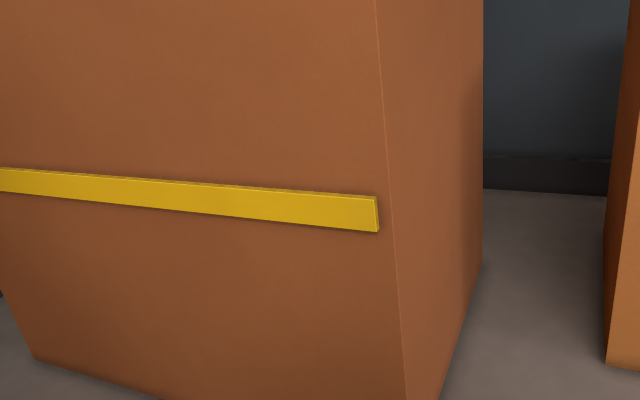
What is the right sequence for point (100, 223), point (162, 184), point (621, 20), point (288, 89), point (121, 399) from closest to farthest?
point (288, 89) → point (162, 184) → point (100, 223) → point (121, 399) → point (621, 20)

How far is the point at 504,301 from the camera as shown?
1320mm

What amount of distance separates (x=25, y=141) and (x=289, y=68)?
22.90 inches

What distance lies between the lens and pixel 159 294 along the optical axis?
39.42 inches

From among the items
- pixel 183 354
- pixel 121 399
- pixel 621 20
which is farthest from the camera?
pixel 621 20

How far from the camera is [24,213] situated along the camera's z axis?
42.16 inches

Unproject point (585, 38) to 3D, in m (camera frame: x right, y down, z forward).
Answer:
(0.789, -0.480, 1.571)

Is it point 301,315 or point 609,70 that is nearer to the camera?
point 301,315

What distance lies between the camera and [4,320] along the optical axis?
5.038 feet

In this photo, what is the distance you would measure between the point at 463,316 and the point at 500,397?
24.0 centimetres

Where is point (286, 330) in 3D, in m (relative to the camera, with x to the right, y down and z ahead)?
(-0.057, 0.221, 0.895)

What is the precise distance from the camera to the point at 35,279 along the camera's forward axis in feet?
3.843

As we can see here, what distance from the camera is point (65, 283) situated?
1126 millimetres

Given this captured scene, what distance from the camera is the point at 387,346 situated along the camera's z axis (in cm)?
81.3

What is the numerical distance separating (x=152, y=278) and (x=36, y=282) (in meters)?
0.370

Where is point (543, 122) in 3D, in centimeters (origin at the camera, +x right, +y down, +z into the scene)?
(73.1, -25.3, 172.9)

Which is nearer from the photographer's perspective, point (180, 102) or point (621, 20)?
point (180, 102)

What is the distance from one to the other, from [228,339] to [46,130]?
1.612 ft

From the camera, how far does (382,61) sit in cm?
62.1

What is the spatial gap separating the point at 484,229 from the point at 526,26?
63.6 cm

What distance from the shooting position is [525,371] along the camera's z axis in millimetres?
1110

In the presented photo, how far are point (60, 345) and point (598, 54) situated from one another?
1675mm

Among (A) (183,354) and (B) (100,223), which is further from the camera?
(A) (183,354)
